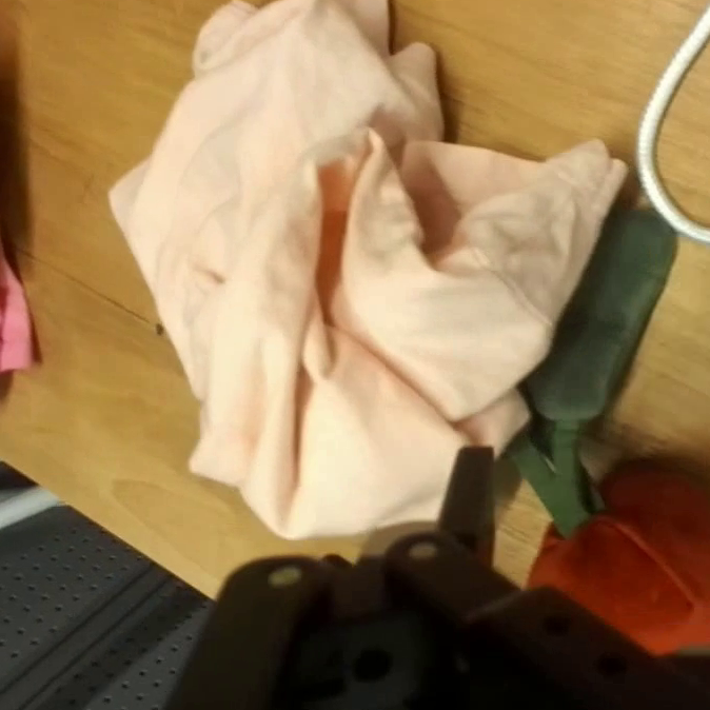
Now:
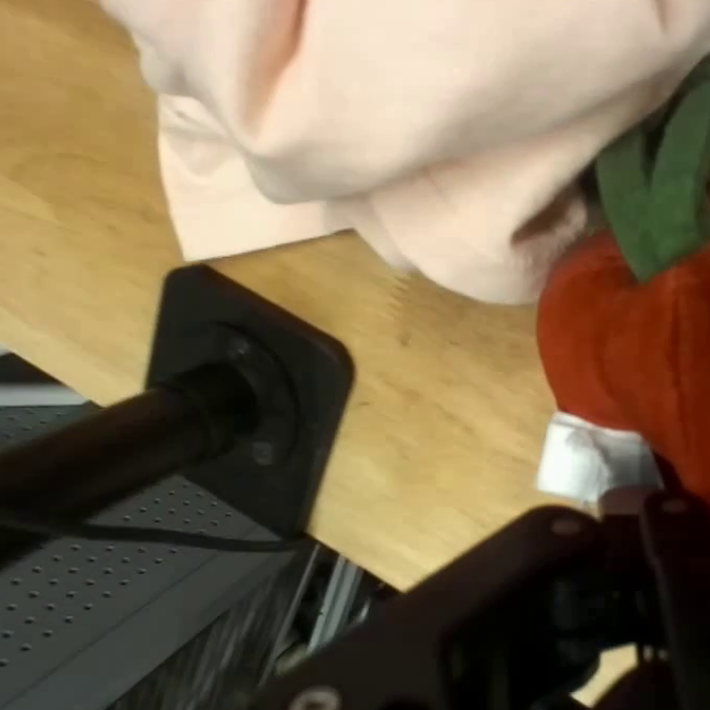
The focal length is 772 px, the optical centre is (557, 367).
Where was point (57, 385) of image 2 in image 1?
hidden
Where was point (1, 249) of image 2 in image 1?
[195, 528]
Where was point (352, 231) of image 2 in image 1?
hidden
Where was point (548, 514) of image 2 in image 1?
on the gripper
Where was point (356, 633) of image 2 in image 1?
on the gripper
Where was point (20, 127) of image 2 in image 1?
hidden
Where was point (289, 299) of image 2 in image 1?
hidden
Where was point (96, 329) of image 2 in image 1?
hidden
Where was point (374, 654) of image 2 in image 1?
on the gripper
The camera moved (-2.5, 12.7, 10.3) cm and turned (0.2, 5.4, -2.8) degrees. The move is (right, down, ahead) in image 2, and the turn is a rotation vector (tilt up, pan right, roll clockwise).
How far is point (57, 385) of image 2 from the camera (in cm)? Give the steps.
Match in image 1: hidden, so can't triangulate
Depth by eye ≈ 107.6 cm
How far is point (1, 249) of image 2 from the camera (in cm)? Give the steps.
Match in image 1: (195, 528)
Lens distortion: small
Without the rotation = (195, 528) rotated by (-0.2, -5.4, 2.8) degrees = (93, 519)
Disparity in y = 519 − 249 = 270 px
Pixels from centre = 519 − 367 = 152 px
Depth = (focal length × move down − pixels from centre × move ahead) / disparity = (772 × 12.7 − 152 × 10.3) / 270 = (9804.4 − 1565.6) / 270 = 8238.8 / 270 = 30.5 cm
